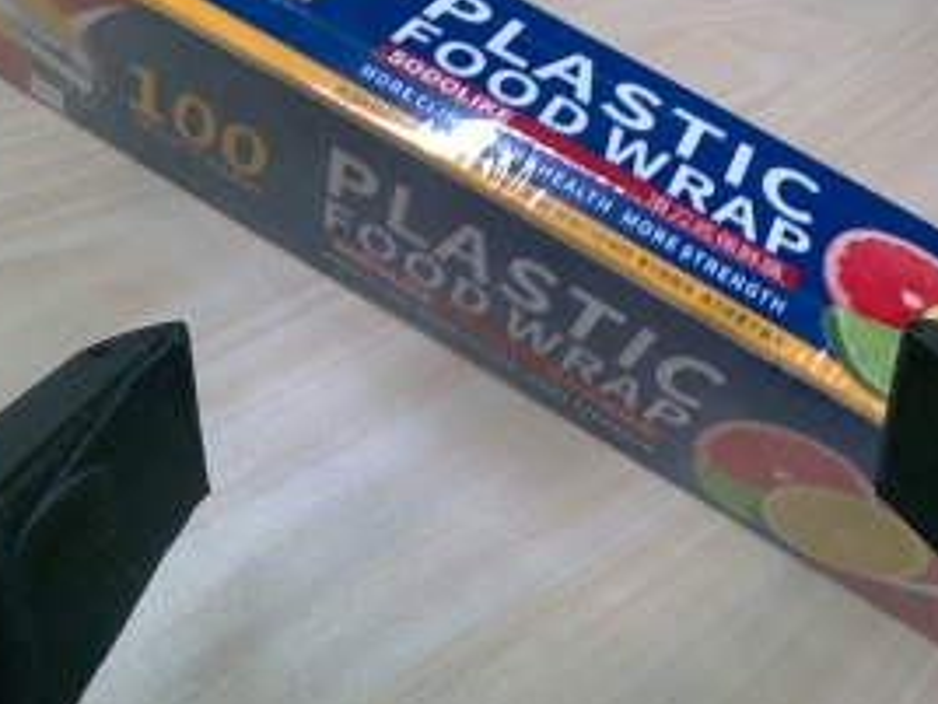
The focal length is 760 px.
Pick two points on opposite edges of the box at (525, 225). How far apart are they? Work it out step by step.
True size ≈ 7.0 cm
Edges: (452, 349), (625, 57)
Size in the image = √((625 - 452)² + (349 - 57)²) = 339 px
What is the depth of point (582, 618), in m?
0.147
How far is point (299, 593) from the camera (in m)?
0.138
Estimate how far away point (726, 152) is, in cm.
14.2
